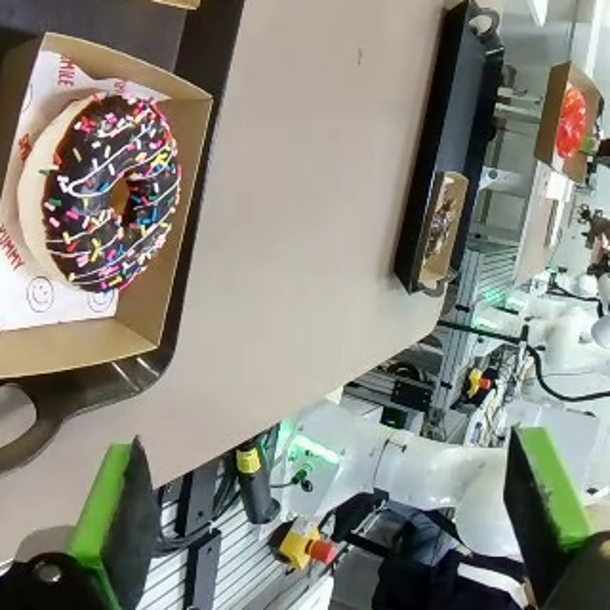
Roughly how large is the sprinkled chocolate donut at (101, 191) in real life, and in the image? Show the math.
Real size ≈ 8.8 cm
Edge pixels: (75, 285), (122, 96)
Size in the image = sqrt((122 - 75)^2 + (285 - 96)^2) = 195 px
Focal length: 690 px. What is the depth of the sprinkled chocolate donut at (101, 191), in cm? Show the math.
Depth = focal length * real size / size in the image = 690 * 8.8 / 195 = 31.1 cm
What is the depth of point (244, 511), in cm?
96.8
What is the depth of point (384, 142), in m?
0.72
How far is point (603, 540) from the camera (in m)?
0.09
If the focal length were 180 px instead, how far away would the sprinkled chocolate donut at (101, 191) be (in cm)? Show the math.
Depth = focal length * real size / size in the image = 180 * 8.8 / 195 = 8.1 cm
